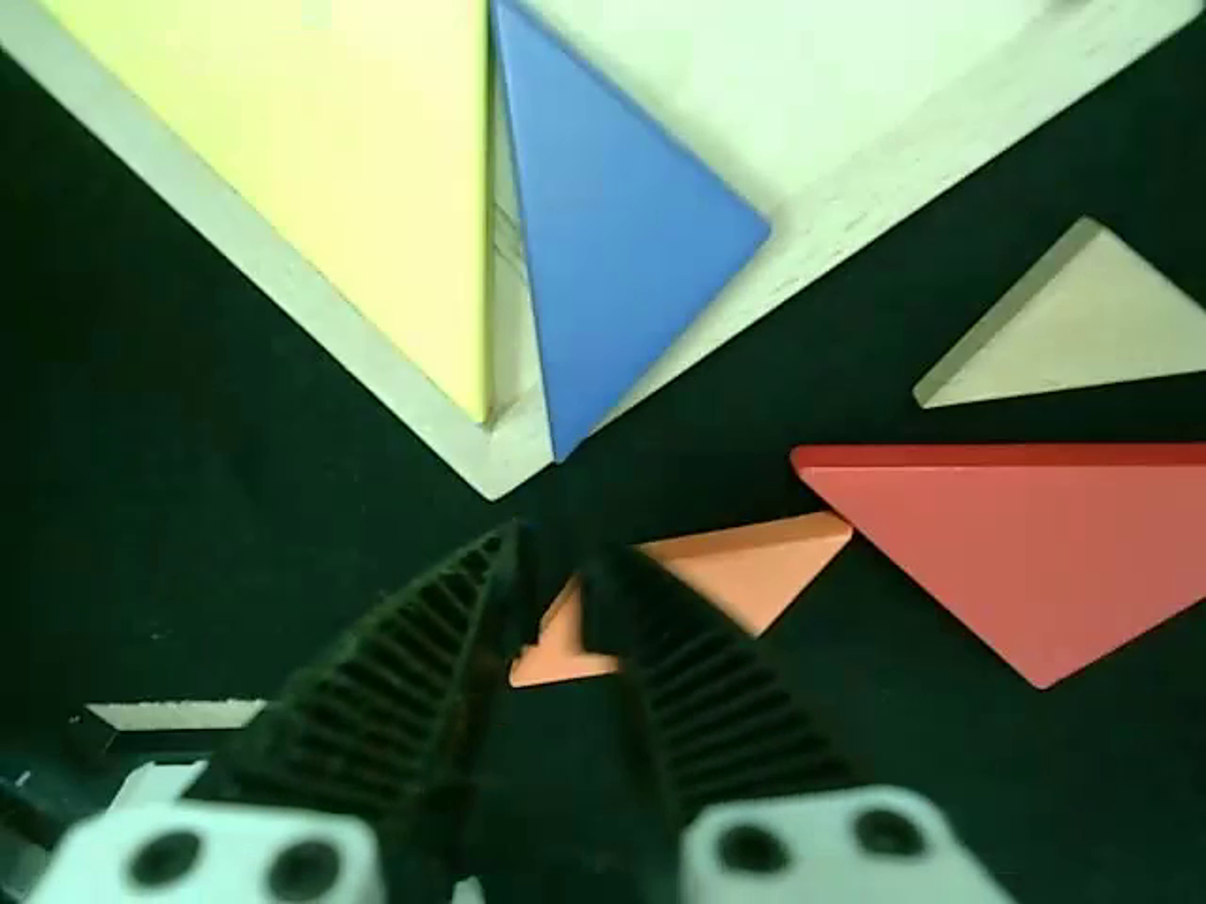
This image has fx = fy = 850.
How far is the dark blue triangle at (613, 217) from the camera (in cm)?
12.3
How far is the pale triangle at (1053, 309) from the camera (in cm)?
13.3
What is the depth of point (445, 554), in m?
0.163
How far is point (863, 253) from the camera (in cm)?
13.2
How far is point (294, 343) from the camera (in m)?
0.143
